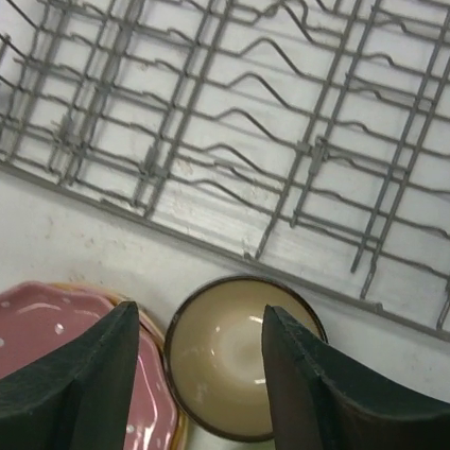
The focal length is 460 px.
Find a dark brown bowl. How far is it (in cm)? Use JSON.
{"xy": [212, 340], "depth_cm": 36.6}
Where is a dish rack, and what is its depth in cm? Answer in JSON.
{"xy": [368, 143], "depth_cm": 36.5}
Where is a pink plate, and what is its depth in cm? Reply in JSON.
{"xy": [13, 326], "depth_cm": 35.1}
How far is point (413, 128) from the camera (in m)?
0.360
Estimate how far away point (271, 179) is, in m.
0.376
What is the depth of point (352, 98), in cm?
37.0
